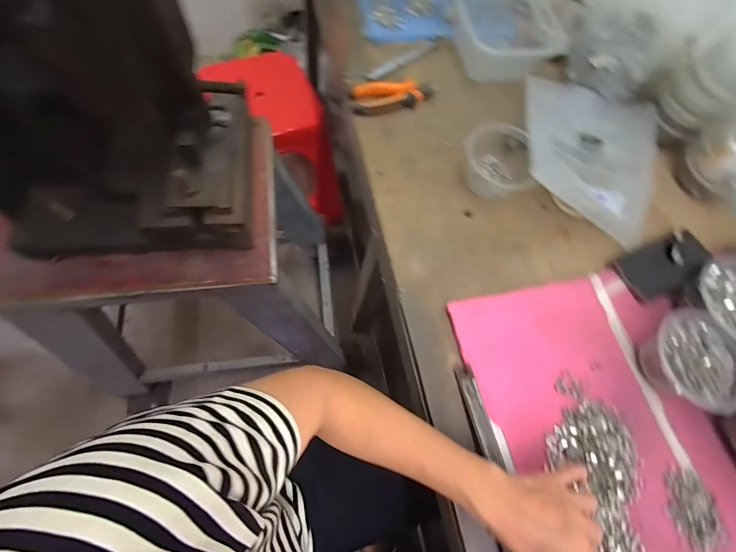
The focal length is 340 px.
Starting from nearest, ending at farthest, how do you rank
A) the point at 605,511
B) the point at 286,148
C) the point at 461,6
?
the point at 605,511 < the point at 461,6 < the point at 286,148

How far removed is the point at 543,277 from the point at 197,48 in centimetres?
135.1

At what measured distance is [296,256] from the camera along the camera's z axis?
119.5cm

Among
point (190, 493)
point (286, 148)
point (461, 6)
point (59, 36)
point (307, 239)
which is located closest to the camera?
point (190, 493)

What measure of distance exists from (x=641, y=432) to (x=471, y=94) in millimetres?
568

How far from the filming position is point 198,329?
1055 mm

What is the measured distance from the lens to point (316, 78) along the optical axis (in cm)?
112.3

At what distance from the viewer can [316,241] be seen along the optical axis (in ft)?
3.38

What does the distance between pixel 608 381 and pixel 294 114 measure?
2.946ft

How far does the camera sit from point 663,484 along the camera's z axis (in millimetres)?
399

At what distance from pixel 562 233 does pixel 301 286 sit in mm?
772

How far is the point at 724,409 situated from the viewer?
0.40 meters

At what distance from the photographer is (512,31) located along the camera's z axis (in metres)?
0.65

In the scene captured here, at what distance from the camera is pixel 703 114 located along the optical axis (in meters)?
0.55

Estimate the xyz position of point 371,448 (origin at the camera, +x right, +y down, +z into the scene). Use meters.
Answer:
(0.003, 0.173, 0.339)

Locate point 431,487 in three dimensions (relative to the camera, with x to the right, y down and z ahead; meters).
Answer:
(0.062, 0.208, 0.334)

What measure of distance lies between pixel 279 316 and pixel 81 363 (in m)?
0.53

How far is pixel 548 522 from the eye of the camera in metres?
0.31

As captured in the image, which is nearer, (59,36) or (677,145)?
(59,36)

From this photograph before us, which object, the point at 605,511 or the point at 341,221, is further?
the point at 341,221

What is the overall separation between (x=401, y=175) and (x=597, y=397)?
0.41 metres

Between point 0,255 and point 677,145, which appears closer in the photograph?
point 0,255

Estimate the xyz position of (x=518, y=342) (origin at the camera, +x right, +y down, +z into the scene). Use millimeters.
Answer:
(199, 87, 447)
